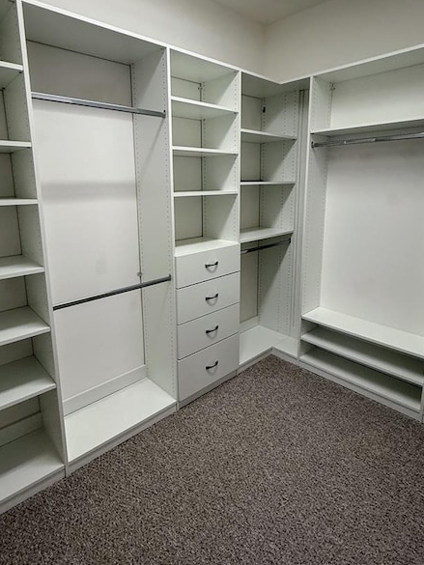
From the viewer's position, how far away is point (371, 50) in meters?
2.21

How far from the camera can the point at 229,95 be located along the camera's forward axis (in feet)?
7.23

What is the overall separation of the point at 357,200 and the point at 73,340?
228 cm

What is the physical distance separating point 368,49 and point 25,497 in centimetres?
343

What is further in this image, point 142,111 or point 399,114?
point 399,114

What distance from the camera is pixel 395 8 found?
6.69 ft

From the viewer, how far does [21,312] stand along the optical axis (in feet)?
5.94

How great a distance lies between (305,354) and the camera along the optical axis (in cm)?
292

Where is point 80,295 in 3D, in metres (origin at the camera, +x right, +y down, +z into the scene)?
(-0.84, 0.06, 2.12)

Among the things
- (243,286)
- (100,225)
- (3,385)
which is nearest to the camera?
(3,385)

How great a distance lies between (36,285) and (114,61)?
1.46 metres

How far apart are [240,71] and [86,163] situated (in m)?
1.21

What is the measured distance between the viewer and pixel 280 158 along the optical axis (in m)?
2.90

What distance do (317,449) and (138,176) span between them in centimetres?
203

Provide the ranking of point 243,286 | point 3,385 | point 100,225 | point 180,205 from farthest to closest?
point 243,286 > point 180,205 > point 100,225 > point 3,385

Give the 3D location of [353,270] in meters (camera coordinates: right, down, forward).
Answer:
(1.12, -0.12, 2.70)

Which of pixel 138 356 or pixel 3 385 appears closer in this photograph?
pixel 3 385

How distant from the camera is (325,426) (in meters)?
2.27

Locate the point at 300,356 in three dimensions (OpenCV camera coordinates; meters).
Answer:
(0.73, 0.59, 2.88)

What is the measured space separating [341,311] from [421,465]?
114 centimetres

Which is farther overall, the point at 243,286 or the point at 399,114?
the point at 243,286

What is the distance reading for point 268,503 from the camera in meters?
1.79

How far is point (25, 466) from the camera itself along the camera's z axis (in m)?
1.87
